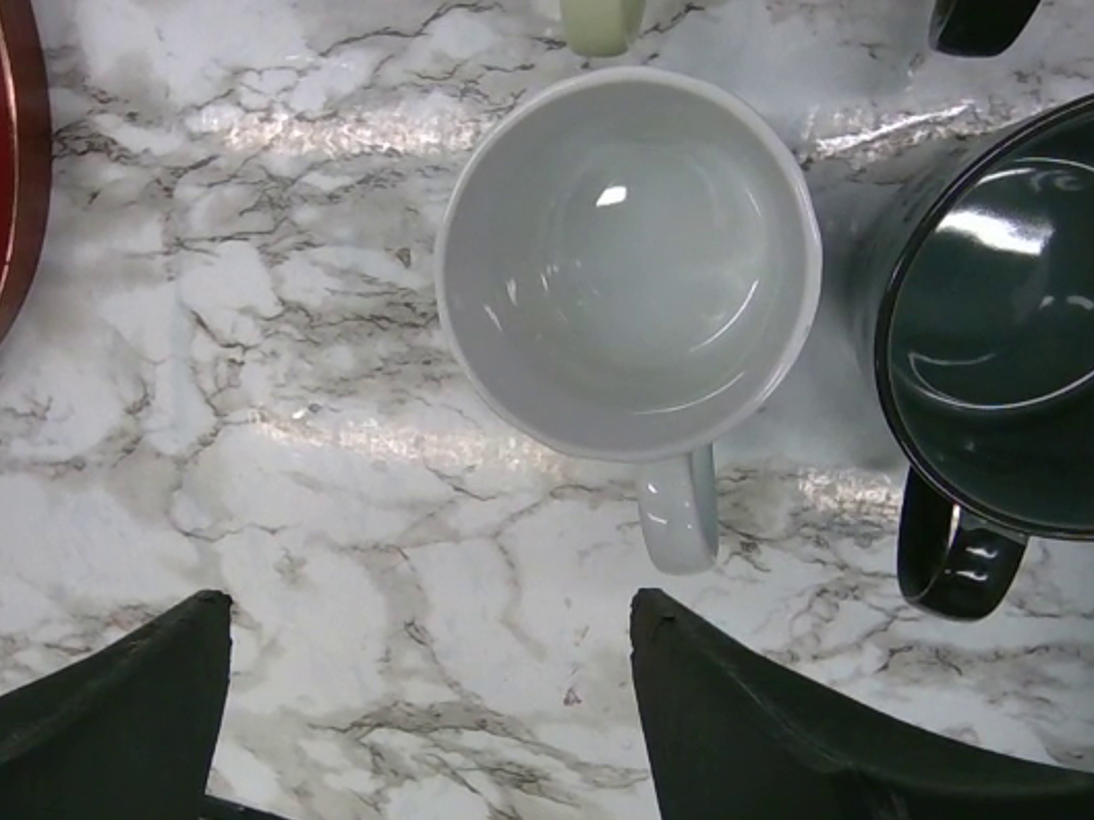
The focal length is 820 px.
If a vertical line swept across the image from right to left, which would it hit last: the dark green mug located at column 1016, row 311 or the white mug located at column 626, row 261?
the white mug

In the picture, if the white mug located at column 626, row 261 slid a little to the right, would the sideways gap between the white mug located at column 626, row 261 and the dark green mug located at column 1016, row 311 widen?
no

